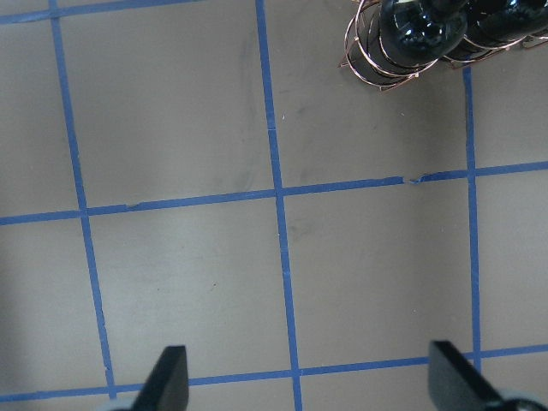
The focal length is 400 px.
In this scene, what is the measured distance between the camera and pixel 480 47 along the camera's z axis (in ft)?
1.22

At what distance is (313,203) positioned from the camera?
0.49 m

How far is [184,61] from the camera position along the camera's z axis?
1.542 ft

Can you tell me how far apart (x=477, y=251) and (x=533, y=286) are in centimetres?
8.9

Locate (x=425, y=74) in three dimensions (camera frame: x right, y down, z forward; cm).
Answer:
(17.5, -15.2, 47.0)

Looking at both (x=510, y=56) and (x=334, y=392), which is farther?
(x=334, y=392)

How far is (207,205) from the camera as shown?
1.617ft

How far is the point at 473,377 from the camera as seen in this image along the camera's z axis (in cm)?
11.8

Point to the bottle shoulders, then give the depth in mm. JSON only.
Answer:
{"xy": [419, 26], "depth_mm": 302}

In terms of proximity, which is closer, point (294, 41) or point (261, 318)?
point (294, 41)

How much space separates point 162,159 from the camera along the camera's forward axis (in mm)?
485

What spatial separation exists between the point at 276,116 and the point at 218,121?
0.07 m

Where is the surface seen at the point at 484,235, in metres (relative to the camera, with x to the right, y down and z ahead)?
(0.258, 0.040, 0.497)

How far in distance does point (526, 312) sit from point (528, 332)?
0.03 m

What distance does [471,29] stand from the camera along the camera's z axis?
1.166ft

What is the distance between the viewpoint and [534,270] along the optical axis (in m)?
0.50

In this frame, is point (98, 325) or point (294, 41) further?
point (98, 325)
